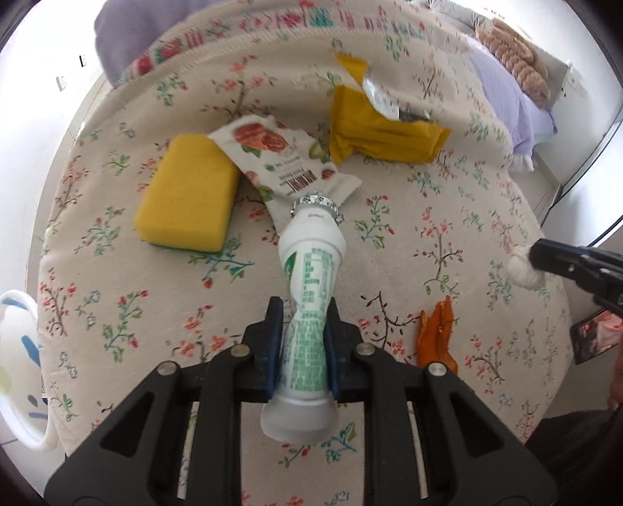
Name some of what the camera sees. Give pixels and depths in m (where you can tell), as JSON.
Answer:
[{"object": "floral cloth", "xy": [389, 249], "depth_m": 0.171}, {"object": "white container", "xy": [20, 370]}, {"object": "orange peel", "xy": [434, 335], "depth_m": 0.130}, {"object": "small white bottle", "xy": [312, 280], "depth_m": 0.093}, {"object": "yellow sponge", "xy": [189, 191], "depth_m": 0.135}, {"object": "white floral snack wrapper", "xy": [284, 164], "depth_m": 0.167}]

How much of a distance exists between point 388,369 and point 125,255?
176mm

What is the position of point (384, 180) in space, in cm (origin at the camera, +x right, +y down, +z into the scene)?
(7.5, -5.9, 20.4)

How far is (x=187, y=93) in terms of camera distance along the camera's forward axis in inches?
5.68

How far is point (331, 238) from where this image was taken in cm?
10.4

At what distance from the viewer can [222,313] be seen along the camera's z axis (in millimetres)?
135

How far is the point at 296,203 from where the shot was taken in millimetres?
137

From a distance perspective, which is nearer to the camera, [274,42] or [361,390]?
[361,390]

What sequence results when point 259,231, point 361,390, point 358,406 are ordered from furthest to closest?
point 259,231 > point 358,406 > point 361,390

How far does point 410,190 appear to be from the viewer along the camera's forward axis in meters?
0.204

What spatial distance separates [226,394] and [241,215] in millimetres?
131

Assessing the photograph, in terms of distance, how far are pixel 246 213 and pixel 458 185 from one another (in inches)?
8.93

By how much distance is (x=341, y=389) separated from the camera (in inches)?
2.55

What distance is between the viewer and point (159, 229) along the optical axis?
123 millimetres

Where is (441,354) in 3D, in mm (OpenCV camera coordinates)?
(89, 70, 122)

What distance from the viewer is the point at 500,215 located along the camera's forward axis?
0.215 meters

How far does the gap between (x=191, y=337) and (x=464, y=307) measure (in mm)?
199

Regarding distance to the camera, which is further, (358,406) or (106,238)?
(106,238)
